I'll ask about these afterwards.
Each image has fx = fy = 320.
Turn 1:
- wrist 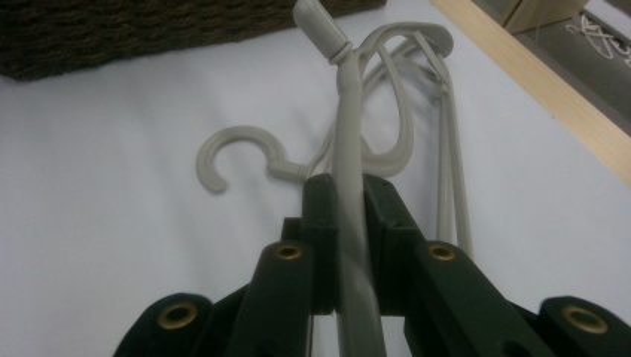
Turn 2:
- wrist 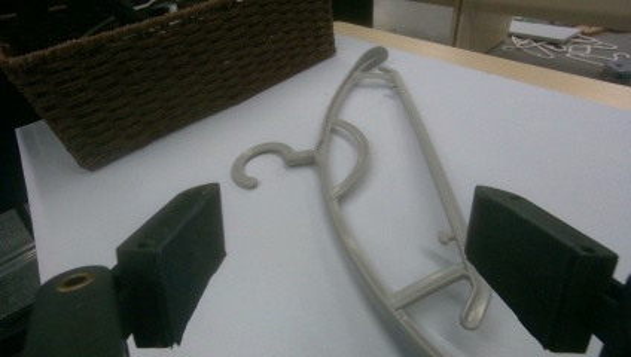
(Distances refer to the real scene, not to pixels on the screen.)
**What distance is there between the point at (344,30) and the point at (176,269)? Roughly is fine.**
61 cm or so.

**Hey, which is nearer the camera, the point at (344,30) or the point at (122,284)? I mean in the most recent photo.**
The point at (122,284) is the nearer one.

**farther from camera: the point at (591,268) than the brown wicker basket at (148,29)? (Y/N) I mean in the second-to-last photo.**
N

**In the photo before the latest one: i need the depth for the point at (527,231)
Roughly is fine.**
Roughly 24 cm.

